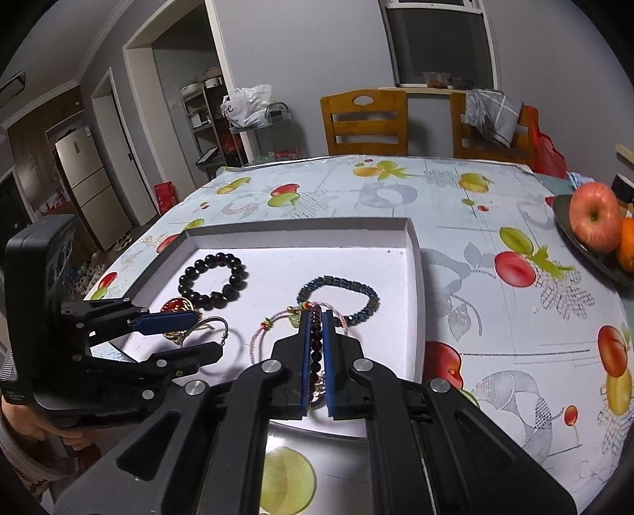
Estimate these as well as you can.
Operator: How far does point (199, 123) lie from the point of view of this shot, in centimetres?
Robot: 206cm
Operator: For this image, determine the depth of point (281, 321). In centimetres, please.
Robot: 20cm
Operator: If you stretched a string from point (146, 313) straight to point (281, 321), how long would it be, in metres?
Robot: 0.12m
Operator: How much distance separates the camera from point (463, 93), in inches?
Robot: 27in
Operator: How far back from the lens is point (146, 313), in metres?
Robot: 0.17m
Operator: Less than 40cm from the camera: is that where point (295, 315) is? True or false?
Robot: true
